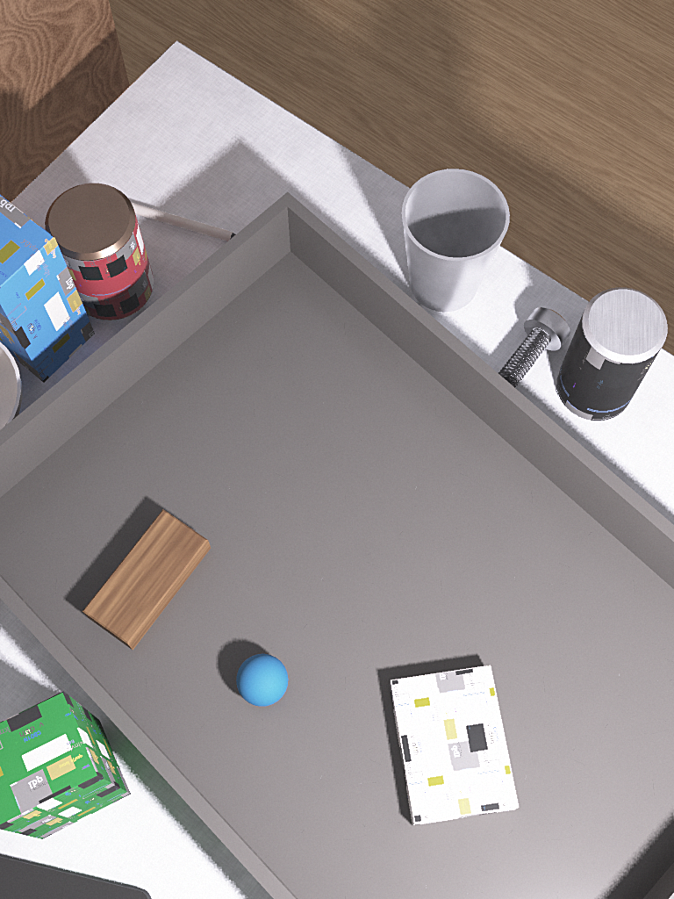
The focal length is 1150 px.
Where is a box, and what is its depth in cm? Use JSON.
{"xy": [452, 745], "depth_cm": 86.6}
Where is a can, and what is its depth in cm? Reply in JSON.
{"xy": [611, 353], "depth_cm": 88.1}
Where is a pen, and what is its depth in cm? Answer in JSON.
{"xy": [182, 222], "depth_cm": 105.5}
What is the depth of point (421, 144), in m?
1.851
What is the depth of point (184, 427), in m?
0.986
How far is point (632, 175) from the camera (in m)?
1.830
